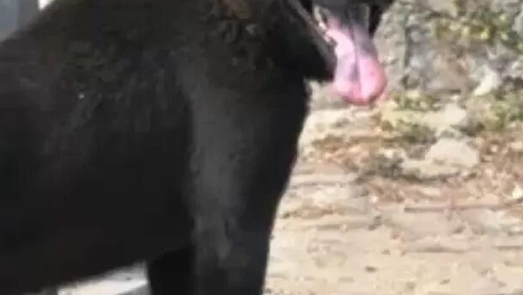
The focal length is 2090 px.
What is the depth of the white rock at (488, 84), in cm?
895.3
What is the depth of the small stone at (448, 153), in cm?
812.5
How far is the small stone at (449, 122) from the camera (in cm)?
857.0
